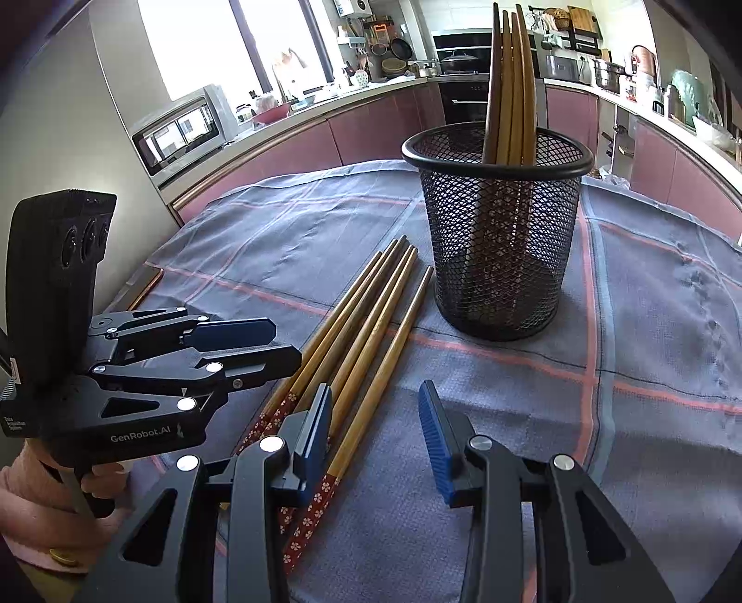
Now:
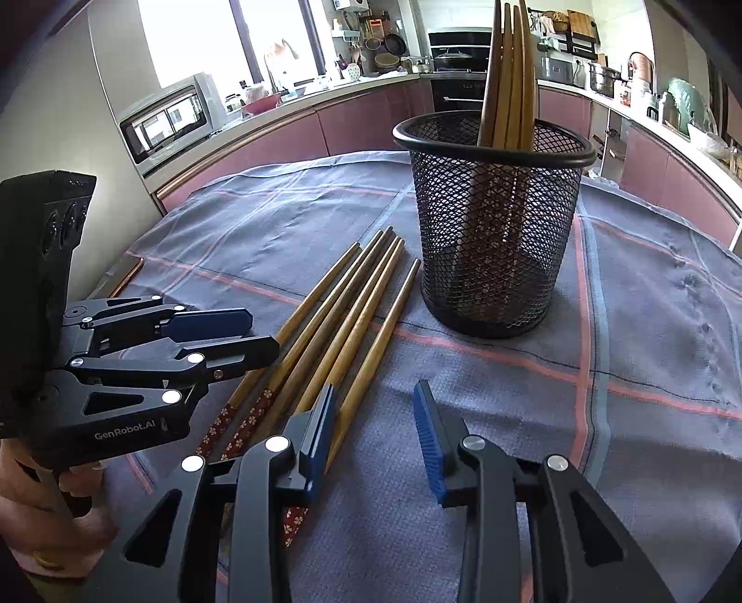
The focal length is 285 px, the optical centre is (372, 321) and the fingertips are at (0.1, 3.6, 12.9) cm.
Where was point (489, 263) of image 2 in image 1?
[496, 270]
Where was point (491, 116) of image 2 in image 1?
[495, 128]
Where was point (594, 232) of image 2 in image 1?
[601, 234]
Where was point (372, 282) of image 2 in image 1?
[387, 289]
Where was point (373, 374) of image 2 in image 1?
[389, 377]
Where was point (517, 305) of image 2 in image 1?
[524, 309]
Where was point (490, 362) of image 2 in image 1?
[500, 363]
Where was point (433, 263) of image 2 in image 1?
[444, 272]
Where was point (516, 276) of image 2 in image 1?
[522, 281]
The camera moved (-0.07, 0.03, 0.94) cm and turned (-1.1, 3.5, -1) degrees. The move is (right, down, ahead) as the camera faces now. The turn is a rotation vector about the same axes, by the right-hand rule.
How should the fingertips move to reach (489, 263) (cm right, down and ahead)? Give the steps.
In image 1: (496, 270)
Lens distortion: too large to triangulate
Estimated depth ≈ 11.0 cm
Right of the camera ≈ 4.9 cm
Down from the camera ≈ -2.4 cm
From the fingertips = (right, down, depth) − fingertips = (4.9, -2.4, 11.0) − (0.1, 3.6, 12.9) = (4.8, -6.0, -1.9) cm
Between the fingers? no
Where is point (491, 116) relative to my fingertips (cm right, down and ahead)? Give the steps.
In image 1: (495, 128)
Lens distortion: large, but it has little effect on this depth
With the camera's turn undone = (495, 128) rotated by (1.1, -3.5, 1) degrees = (480, 127)
Shift in x = 480 − 491 = -11 px
Pixels from centre = 480 − 372 = 108 px
Depth = (focal length × move right − pixels from centre × move ahead) / shift = (285 × (-0.07) − 108 × 0.94) / (-11) = (-19.95 − 101.52) / (-11) = -121.47 / (-11) = 11.0 cm
Right of the camera ≈ 6.1 cm
Down from the camera ≈ -10.6 cm
From the fingertips = (right, down, depth) − fingertips = (6.1, -10.6, 11.0) − (0.1, 3.6, 12.9) = (6.0, -14.2, -1.9) cm
Between the fingers? no
